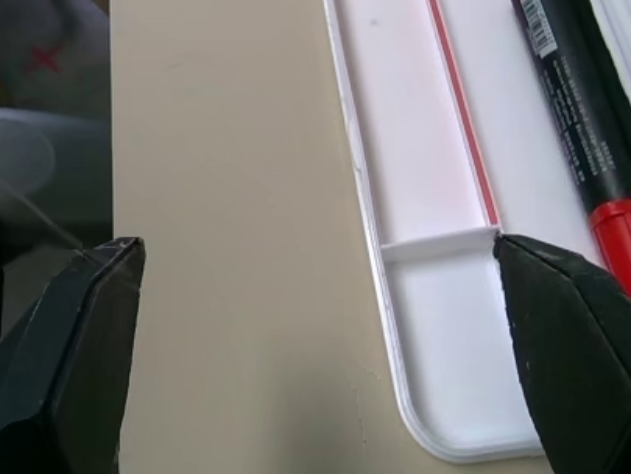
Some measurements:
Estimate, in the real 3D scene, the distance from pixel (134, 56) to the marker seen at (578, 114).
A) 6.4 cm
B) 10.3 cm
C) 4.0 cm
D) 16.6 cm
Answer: D) 16.6 cm
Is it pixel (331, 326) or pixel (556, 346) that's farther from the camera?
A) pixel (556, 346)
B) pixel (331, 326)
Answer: B) pixel (331, 326)
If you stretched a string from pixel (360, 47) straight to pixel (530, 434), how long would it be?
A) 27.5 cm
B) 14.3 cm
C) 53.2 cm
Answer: B) 14.3 cm
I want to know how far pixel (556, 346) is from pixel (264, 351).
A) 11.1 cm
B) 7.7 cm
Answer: A) 11.1 cm
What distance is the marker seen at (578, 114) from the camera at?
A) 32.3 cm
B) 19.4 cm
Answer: B) 19.4 cm
